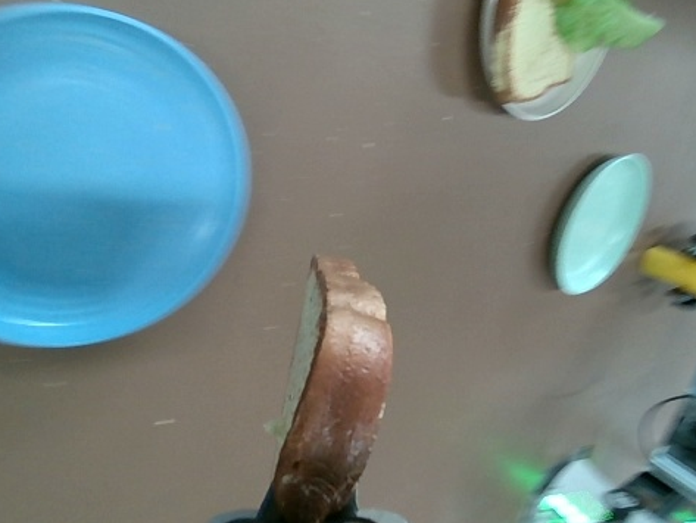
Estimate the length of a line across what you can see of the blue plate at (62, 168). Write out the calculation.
Physical size: about 19.5 cm
Edges: (62, 5), (62, 345)
Size in pixels = 345 - 5 = 340 px
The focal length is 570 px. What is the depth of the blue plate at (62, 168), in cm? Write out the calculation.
Distance from the camera = focal length * physical size / size in pixels = 570 * 19.5 / 340 = 32.7 cm
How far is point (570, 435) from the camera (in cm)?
112.4
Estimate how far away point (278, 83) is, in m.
0.402
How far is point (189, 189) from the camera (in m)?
0.376
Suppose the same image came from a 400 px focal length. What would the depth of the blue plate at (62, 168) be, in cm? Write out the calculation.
Distance from the camera = focal length * physical size / size in pixels = 400 * 19.5 / 340 = 22.9 cm
